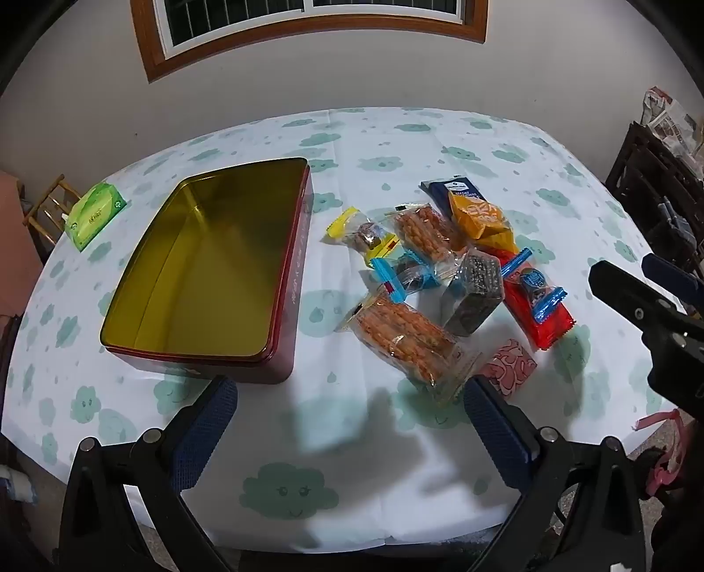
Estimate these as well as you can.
The front-to-back separation from point (240, 475) back to point (300, 291) is 80 mm.
The front-to-back separation from point (383, 383) back to point (192, 152) is 257 mm.
The front-to-back separation from point (339, 242) back to point (518, 148) is 138 mm.
The range from the camera to point (216, 336) is 212 mm.
